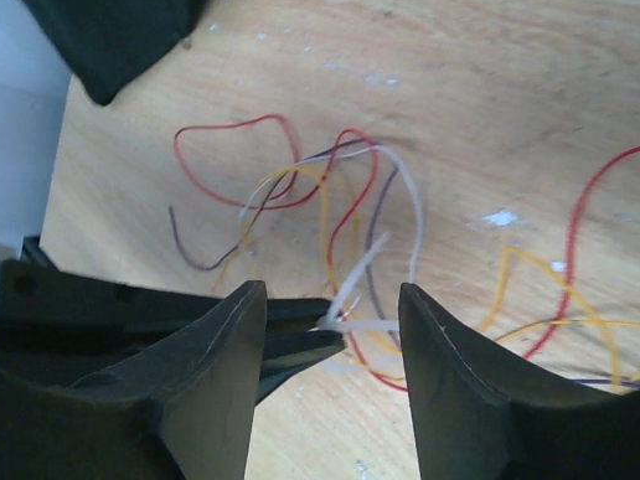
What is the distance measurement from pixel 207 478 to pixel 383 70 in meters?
0.252

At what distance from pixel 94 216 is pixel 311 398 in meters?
0.365

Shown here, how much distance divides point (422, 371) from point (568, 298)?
0.139 metres

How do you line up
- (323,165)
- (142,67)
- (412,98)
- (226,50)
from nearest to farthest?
(412,98), (323,165), (226,50), (142,67)

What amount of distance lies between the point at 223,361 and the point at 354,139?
0.224 m

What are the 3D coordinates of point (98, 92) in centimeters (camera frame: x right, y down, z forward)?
(-22.8, -15.3, 51.1)

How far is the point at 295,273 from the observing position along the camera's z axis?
1.094 feet

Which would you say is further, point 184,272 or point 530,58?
point 184,272

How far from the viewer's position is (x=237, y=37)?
1.264 ft

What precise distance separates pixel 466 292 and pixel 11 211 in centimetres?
66.8

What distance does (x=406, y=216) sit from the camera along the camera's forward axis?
274mm

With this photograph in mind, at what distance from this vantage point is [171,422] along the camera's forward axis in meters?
0.072

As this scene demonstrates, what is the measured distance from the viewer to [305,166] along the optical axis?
33.0 cm

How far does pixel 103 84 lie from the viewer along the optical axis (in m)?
0.503

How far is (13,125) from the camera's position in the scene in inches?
25.50

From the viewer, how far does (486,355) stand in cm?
8.7

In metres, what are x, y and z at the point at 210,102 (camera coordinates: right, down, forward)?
(-0.091, -0.114, 0.409)

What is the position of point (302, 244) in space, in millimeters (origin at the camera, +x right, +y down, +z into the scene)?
(-12, 3, 330)

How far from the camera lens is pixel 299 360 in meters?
0.197

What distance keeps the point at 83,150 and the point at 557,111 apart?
533mm

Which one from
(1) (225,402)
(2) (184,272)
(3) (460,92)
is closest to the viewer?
(1) (225,402)

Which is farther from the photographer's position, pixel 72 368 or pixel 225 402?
pixel 72 368

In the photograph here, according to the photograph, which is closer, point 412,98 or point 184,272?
point 412,98
